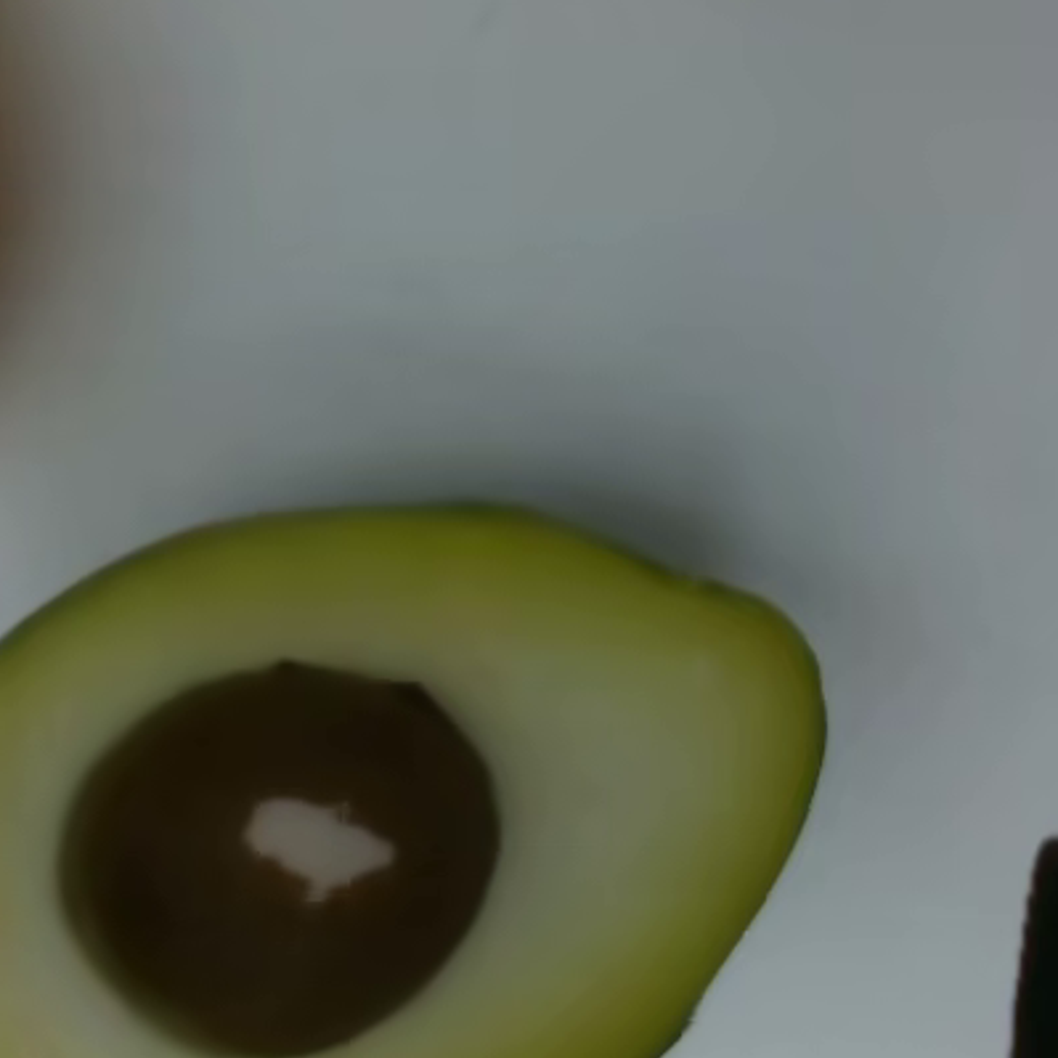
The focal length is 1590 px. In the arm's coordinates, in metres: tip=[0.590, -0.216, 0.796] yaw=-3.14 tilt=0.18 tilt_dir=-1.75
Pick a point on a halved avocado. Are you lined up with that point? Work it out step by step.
Halved avocado: pixel (348, 833)
Spot straight below the gripper: (385, 820)
Gap right in the picture ≈ -0.003 m
Gap up in the picture ≈ -0.001 m
Picture right, in the arm's axes = (cos(yaw), sin(yaw)) = (cos(-3.14), sin(-3.14)) = (-1.000, -0.002)
Picture up, in the arm's axes = (-sin(yaw), cos(yaw)) = (0.002, -1.000)
Move = gap right × picture right + gap up × picture up = -0.003 × (-1.000, -0.002) + (-0.001) × (0.002, -1.000) = (0.003, 0.001) m
New position = tip + move = (0.590, -0.216) + (0.003, 0.001) = (0.593, -0.215) m
Length of the move = √(0.003² + 0.001²) = 0.003 m
Lined up (within 0.02 m)? 0.003 < 0.02, so yes
